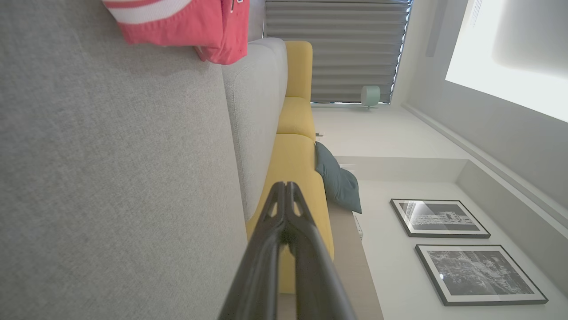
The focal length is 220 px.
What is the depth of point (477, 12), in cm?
225.9
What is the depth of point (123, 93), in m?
0.153
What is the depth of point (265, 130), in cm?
88.4
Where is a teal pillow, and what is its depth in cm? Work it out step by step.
Location: (340, 180)
Edge pixels: (325, 147), (349, 210)
Apparent size = sqrt((349 - 325)^2 + (210 - 147)^2) = 67 px
Real size: about 45.8 cm
Depth = focal length * real size / apparent size = 220 * 45.8 / 67 = 150.4 cm
